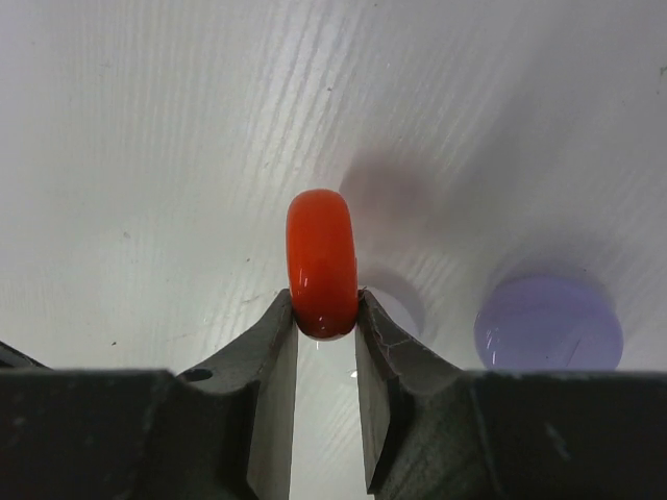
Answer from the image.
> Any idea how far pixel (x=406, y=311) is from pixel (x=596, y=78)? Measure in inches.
Close to 4.1 inches.
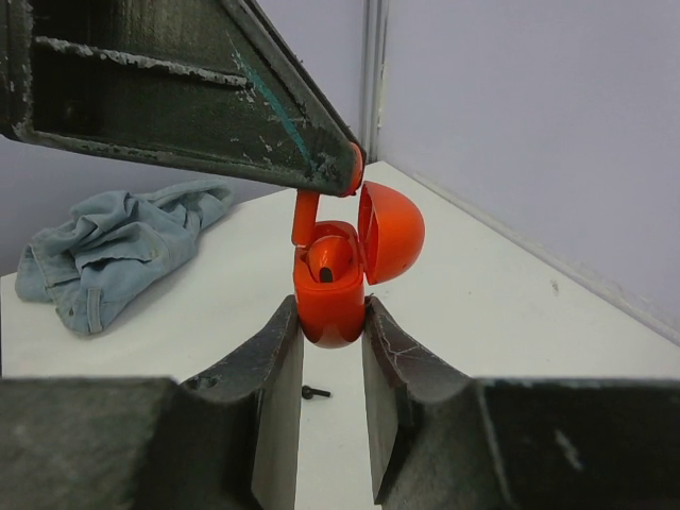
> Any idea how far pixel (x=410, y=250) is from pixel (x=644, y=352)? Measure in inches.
Close to 20.7 inches.
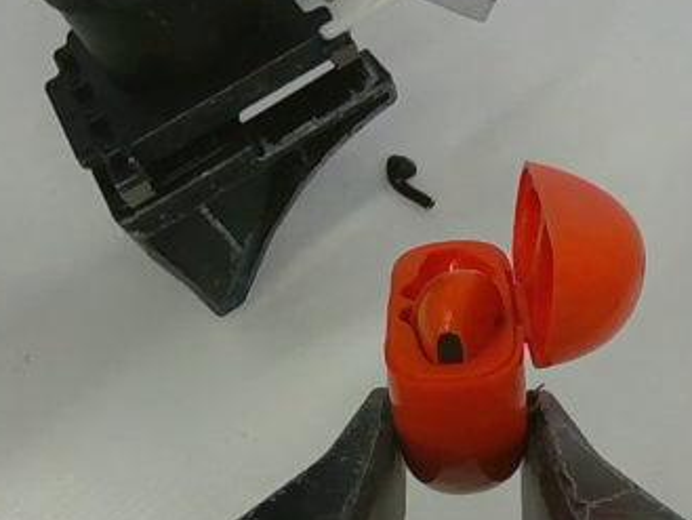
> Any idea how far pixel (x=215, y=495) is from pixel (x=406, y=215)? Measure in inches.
Close to 6.1 inches.
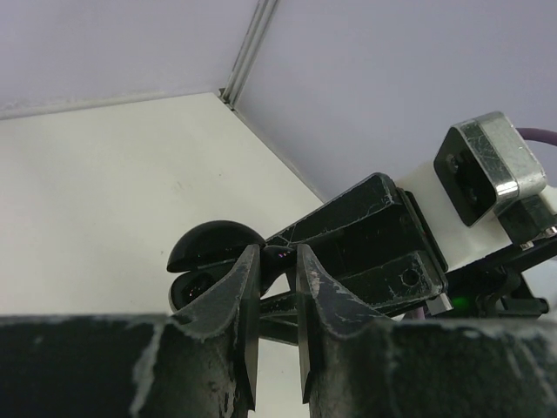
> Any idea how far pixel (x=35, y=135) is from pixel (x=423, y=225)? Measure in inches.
Close to 24.8 inches.
